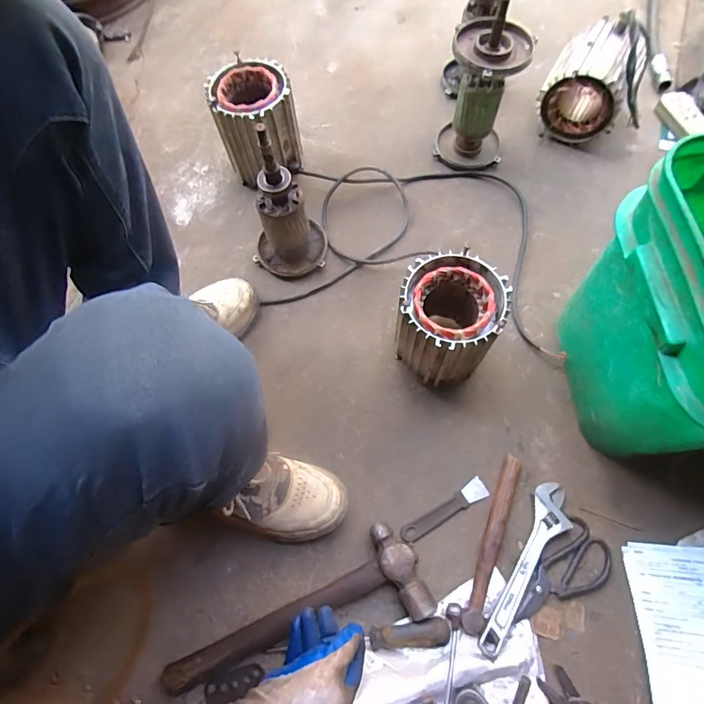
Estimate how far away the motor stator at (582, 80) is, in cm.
82.9
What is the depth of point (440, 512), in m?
0.630
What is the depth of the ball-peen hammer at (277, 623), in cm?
57.9
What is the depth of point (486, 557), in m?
0.591
